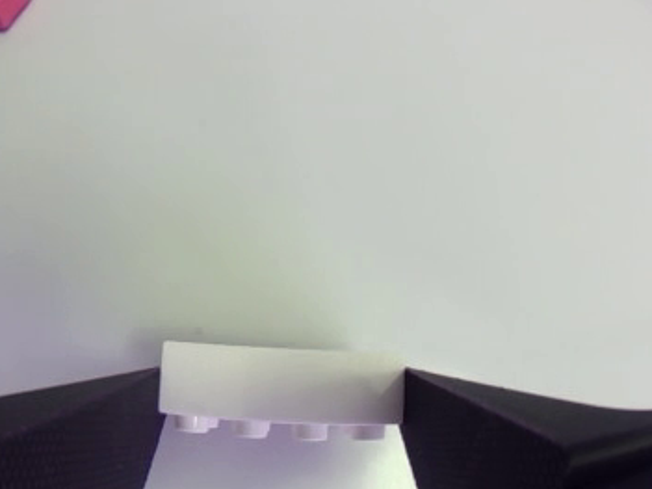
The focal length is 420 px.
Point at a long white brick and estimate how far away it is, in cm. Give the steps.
Position in the image: (279, 387)
Edge pixels: (279, 424), (284, 348)
Size in the image = sqrt((284 - 279)^2 + (424 - 348)^2) = 76 px
Actual size ≈ 2.0 cm
Distance from the camera = focal length * actual size / size in the image = 420 * 2.0 / 76 = 11.1 cm
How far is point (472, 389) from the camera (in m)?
0.079
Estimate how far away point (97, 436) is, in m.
0.070
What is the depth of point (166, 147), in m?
0.153
